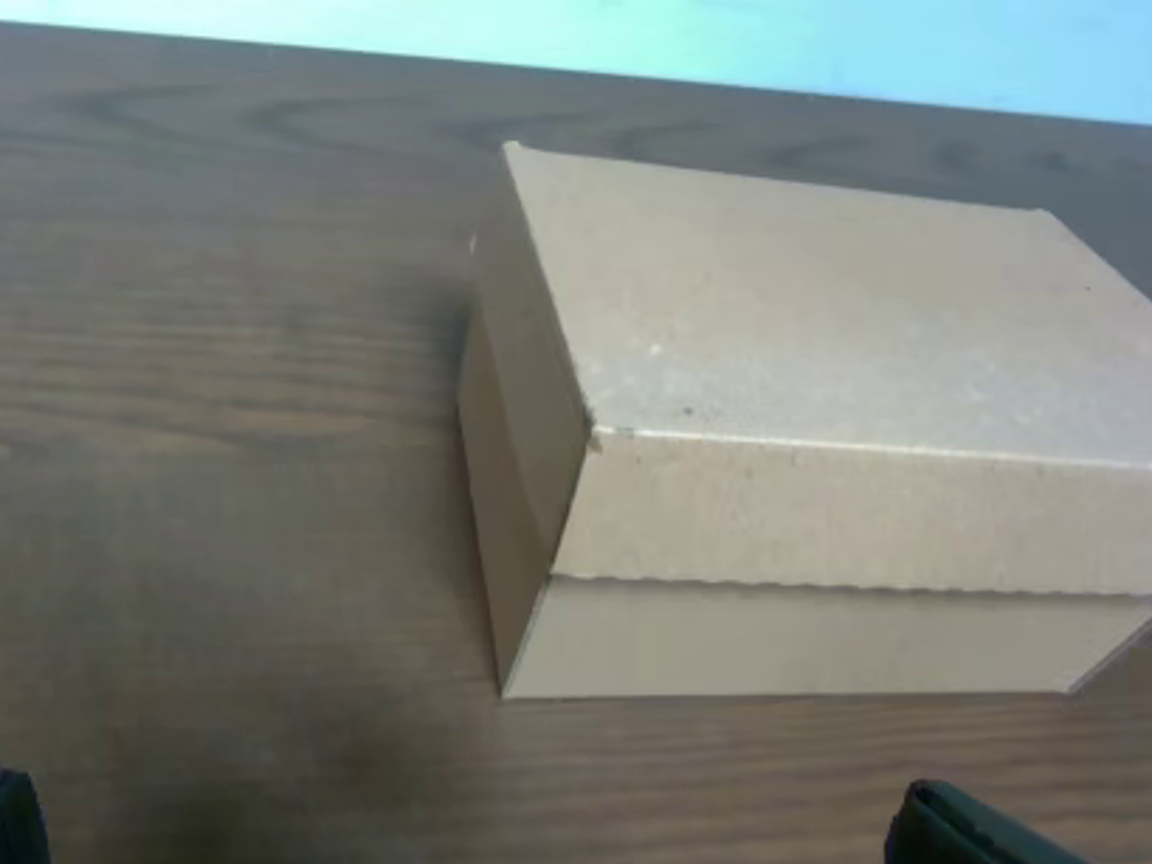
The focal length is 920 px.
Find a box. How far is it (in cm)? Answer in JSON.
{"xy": [868, 462], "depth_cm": 19.6}
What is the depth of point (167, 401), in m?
0.32
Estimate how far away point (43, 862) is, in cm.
9.7
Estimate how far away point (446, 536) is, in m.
0.30
